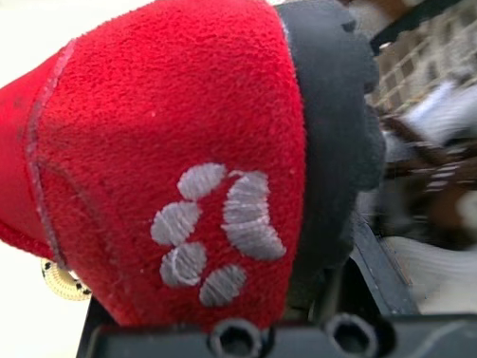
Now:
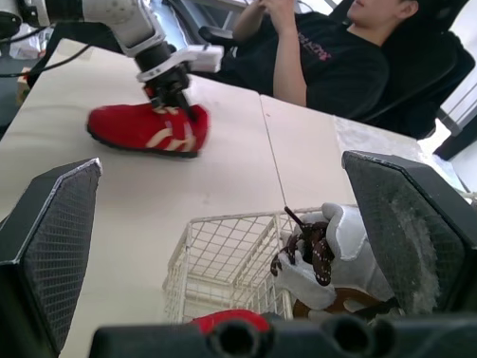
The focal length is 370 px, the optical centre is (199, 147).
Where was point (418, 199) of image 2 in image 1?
on the gripper
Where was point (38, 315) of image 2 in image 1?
on the gripper
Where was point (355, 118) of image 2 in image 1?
out of view
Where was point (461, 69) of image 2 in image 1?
out of view
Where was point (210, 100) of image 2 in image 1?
out of view
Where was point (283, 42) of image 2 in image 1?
out of view
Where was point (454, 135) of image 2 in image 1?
out of view
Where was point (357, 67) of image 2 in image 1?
out of view
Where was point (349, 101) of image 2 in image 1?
out of view
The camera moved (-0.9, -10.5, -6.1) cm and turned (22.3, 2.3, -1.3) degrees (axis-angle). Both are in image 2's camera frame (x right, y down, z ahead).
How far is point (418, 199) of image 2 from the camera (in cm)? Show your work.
Match in image 1: it moves with the camera, so can't triangulate
Depth by eye ≈ 6.9 cm
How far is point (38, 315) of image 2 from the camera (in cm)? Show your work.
Match in image 1: it moves with the camera, so can't triangulate
Depth by eye ≈ 6.5 cm
